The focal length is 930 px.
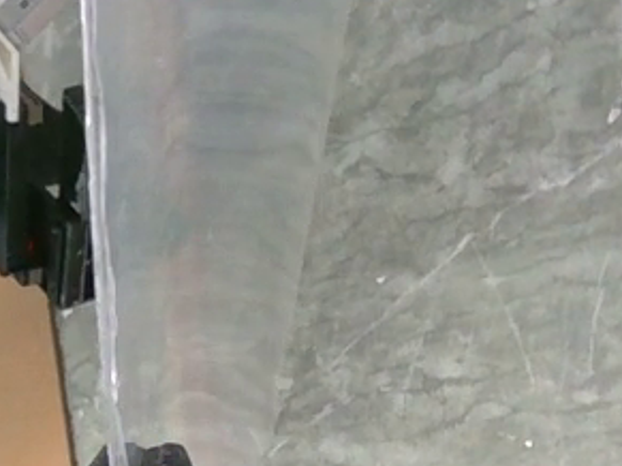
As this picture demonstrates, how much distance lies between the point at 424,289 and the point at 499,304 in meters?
0.03

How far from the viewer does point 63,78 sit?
1.216ft

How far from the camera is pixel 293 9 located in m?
0.44

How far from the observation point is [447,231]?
1.367 feet

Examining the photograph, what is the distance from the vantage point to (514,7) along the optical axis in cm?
40.1

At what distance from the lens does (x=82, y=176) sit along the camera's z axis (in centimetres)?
38.9

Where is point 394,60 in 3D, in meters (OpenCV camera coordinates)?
(0.034, -0.074, 0.427)

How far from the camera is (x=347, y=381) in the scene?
1.450ft

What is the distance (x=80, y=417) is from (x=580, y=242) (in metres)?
0.30

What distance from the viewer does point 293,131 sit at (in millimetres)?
451

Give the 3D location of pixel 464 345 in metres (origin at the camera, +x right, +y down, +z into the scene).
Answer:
(0.065, 0.050, 0.414)

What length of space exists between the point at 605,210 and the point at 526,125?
0.05 metres

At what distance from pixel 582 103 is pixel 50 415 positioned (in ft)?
1.12

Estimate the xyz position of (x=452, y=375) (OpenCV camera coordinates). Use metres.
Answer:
(0.061, 0.063, 0.417)

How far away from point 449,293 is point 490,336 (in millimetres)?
25

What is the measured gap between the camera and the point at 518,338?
1.320 feet

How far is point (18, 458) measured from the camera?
55.2cm

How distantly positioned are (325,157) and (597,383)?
0.513 feet
